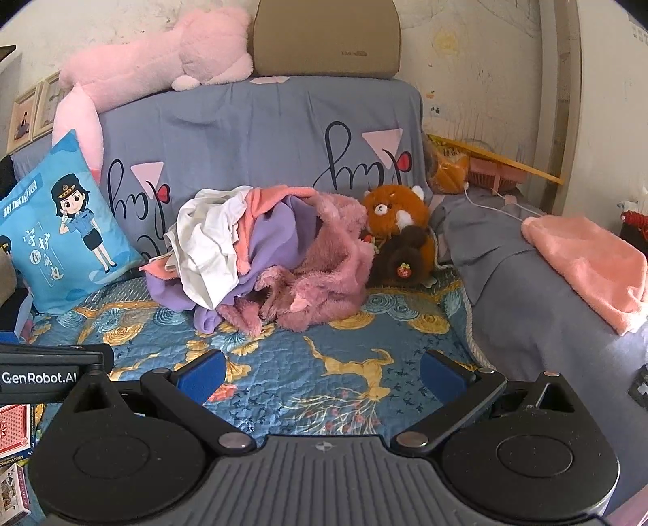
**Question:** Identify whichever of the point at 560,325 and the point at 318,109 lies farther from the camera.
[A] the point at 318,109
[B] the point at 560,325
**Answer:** A

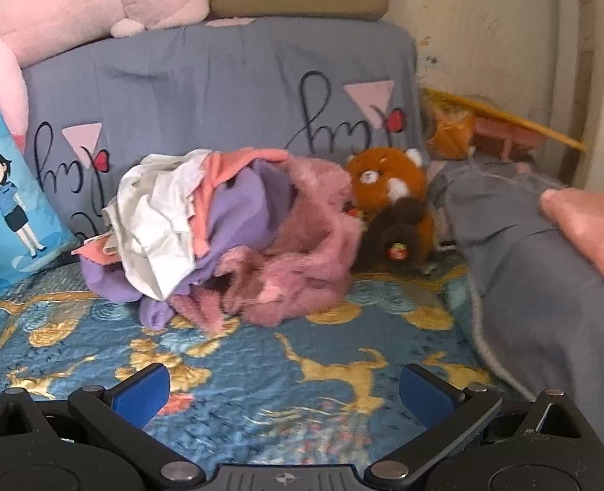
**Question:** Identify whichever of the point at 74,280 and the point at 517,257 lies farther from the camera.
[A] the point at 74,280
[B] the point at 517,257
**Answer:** A

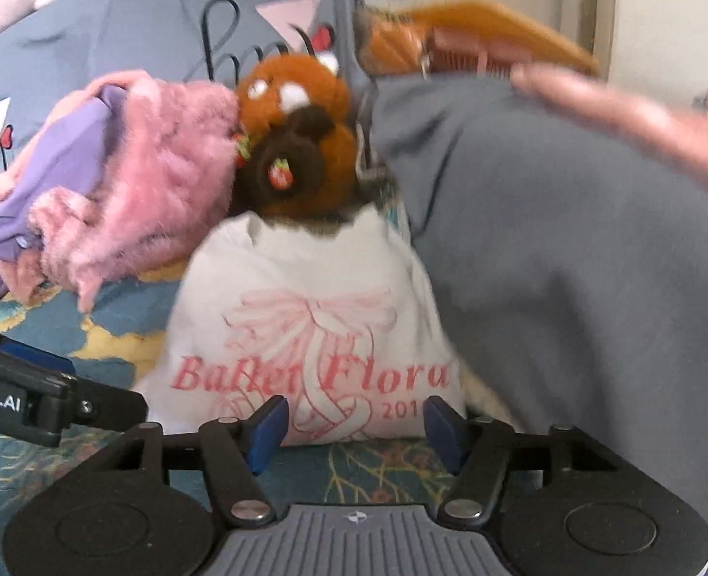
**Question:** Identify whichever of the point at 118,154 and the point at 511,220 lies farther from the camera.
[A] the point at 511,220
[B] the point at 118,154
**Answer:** B

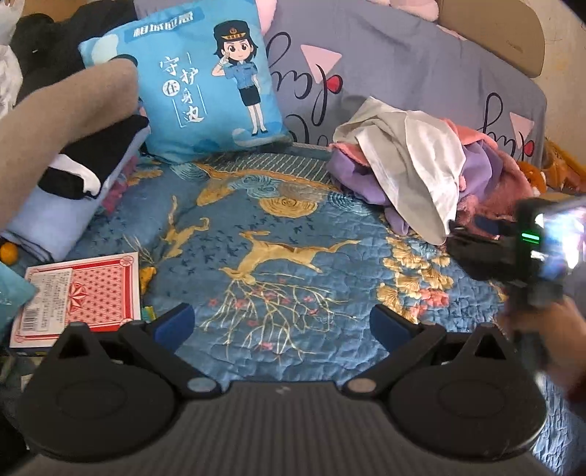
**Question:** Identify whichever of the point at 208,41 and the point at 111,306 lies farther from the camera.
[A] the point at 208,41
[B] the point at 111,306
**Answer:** A

